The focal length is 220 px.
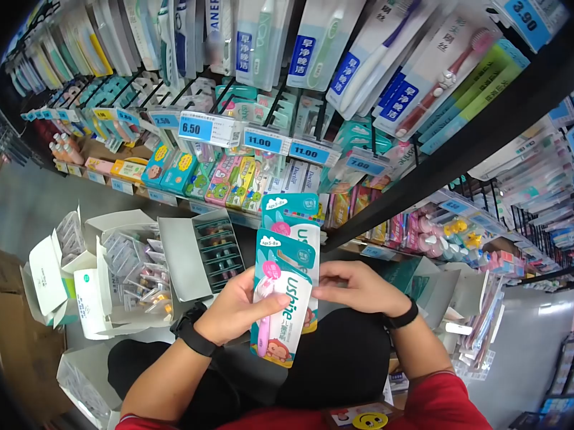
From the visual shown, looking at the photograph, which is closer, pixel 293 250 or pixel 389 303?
pixel 293 250

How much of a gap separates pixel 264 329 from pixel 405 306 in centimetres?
20.4

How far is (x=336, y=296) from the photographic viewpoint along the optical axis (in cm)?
28.0

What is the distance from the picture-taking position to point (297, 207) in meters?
0.280

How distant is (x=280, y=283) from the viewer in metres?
0.254

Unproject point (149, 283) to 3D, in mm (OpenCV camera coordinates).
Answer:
(-330, 160, 434)

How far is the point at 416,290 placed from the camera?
490 millimetres

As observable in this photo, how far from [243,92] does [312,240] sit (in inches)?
10.71

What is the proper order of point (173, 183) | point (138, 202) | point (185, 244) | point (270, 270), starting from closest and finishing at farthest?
point (270, 270)
point (185, 244)
point (173, 183)
point (138, 202)

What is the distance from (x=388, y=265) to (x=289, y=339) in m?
0.521

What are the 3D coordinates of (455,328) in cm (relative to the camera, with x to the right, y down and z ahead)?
(39.1, 26.9, 35.4)

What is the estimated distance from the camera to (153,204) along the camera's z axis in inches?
26.33

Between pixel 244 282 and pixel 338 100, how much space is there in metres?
0.266

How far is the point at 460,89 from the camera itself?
0.620ft

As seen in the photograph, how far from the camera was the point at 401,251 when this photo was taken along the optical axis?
59.2cm

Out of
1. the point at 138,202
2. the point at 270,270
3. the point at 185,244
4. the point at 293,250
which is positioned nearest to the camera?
the point at 293,250

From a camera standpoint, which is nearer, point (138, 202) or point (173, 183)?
point (173, 183)

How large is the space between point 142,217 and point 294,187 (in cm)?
37.4

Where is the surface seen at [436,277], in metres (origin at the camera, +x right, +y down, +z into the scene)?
(0.398, 0.167, 0.475)

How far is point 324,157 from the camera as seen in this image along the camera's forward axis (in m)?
0.293

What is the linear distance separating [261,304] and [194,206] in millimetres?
401

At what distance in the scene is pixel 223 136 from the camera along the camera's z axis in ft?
0.886
